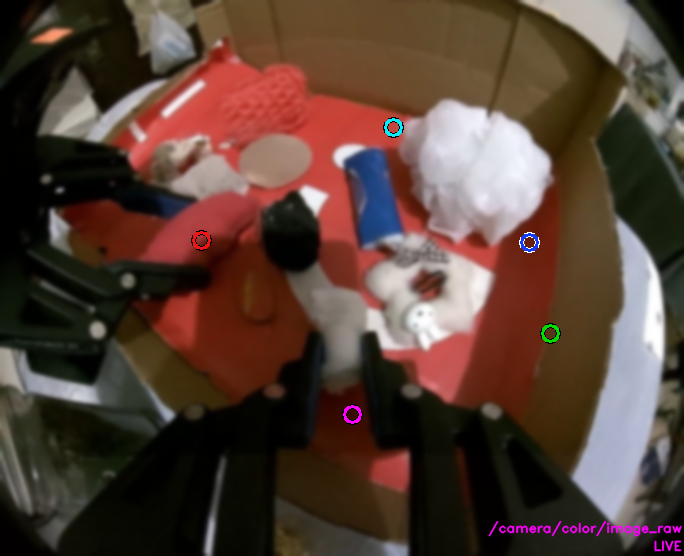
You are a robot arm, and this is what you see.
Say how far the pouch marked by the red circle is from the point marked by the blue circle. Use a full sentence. The straight-line distance between the pouch marked by the red circle and the point marked by the blue circle is 197 mm.
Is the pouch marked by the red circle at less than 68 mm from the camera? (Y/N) N
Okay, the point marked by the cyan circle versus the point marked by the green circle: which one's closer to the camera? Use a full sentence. Looking at the point marked by the cyan circle and the point marked by the green circle, the camera sits closer to the point marked by the green circle.
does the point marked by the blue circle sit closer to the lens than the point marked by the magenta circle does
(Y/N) N
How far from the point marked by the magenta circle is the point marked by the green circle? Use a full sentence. The distance from the point marked by the green circle to the point marked by the magenta circle is 105 mm.
